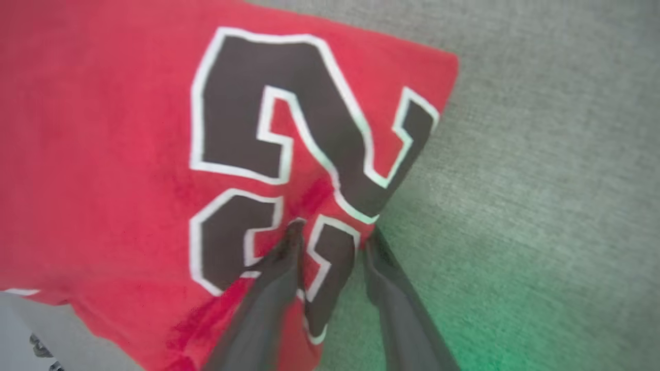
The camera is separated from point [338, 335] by 9cm.
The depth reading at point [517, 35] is 8cm.
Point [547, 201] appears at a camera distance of 8cm.
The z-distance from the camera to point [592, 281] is 7cm.
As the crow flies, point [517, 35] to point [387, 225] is 8cm.
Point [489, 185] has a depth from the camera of 8cm.
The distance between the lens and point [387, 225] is 9cm.
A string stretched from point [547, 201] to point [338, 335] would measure 8cm.
